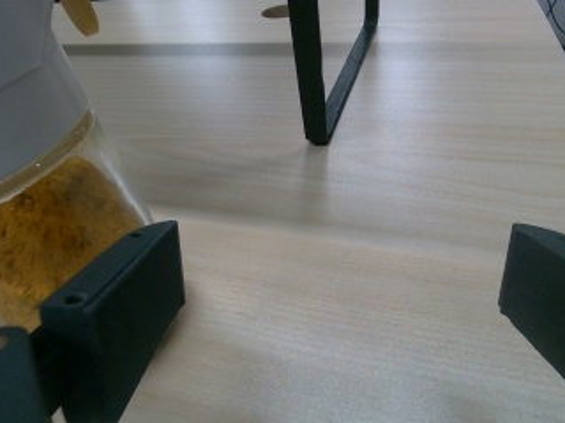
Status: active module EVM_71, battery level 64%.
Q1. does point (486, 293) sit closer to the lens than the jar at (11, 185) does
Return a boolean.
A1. False

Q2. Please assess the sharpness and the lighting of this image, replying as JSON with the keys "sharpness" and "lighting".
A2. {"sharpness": "slightly soft", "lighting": "diffuse, with soft shadows"}

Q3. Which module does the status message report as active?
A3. The active module is reported as EVM_71.

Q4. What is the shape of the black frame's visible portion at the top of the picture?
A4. Angular, roughly U-shaped

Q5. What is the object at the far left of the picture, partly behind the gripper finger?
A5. It is a clear container with a pale top, holding an orange-brown substance.

